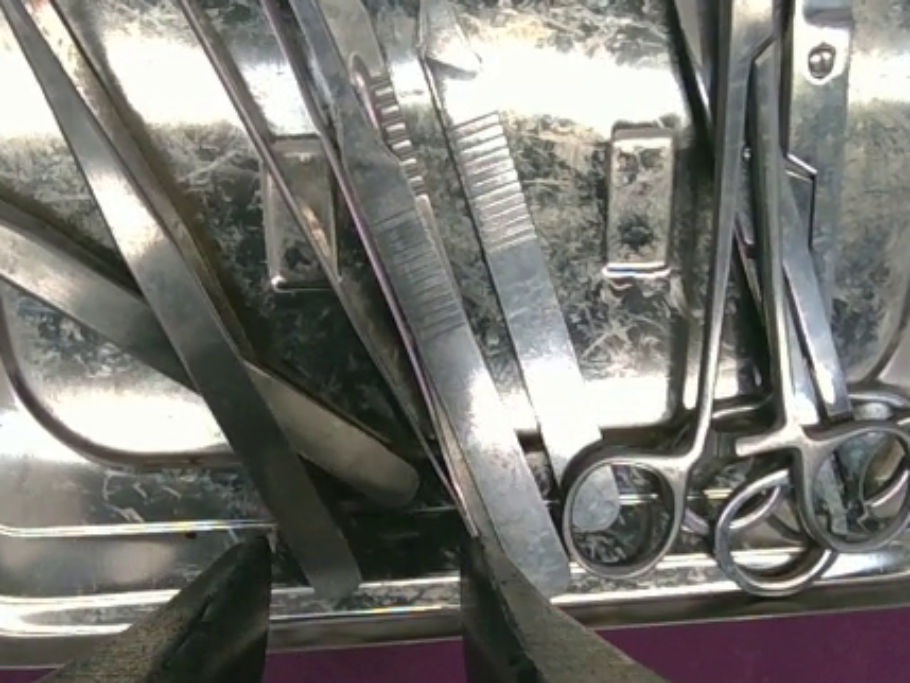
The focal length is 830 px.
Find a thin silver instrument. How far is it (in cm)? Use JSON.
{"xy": [151, 234], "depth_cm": 14.5}
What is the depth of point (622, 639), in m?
0.18
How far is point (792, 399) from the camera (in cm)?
16.2
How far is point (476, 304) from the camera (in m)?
0.16
